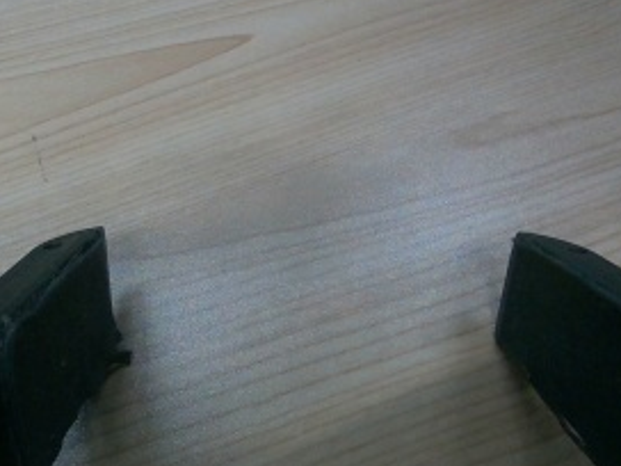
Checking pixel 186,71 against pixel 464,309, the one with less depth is pixel 464,309.
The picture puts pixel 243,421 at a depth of 0.11 m.
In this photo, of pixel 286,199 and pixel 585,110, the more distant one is pixel 585,110.
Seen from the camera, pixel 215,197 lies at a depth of 0.14 m.
